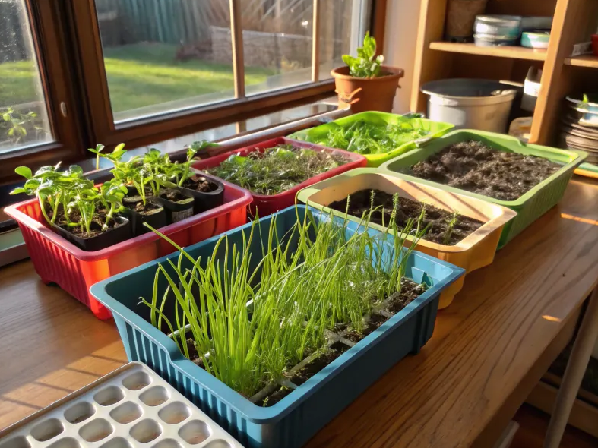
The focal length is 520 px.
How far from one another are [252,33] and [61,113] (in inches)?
25.5

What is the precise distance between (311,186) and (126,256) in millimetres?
382

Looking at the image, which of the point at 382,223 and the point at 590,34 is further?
the point at 590,34

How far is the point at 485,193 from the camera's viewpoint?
1.13m

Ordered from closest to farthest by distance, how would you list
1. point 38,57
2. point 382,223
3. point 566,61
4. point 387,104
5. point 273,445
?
1. point 273,445
2. point 382,223
3. point 38,57
4. point 566,61
5. point 387,104

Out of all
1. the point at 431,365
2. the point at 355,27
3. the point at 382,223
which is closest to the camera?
the point at 431,365

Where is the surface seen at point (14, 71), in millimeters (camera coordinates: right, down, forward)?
(-608, -325, 1117)

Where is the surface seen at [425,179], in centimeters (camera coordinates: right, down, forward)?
(28, -10, 117)

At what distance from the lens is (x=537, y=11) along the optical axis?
5.30 ft

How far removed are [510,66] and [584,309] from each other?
0.80 m

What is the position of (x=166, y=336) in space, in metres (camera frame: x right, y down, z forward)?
(-0.16, 0.13, 0.62)

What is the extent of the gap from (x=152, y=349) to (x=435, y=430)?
350mm

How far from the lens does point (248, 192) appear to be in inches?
38.8

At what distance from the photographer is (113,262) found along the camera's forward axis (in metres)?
0.79

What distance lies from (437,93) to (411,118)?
0.46 feet

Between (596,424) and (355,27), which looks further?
(355,27)

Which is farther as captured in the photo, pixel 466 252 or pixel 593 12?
pixel 593 12

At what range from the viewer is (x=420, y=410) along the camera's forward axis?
25.6 inches

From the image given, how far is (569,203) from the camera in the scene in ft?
4.05

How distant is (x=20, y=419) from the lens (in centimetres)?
61

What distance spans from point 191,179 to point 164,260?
296mm

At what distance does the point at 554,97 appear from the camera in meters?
1.43

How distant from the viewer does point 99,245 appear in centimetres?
80
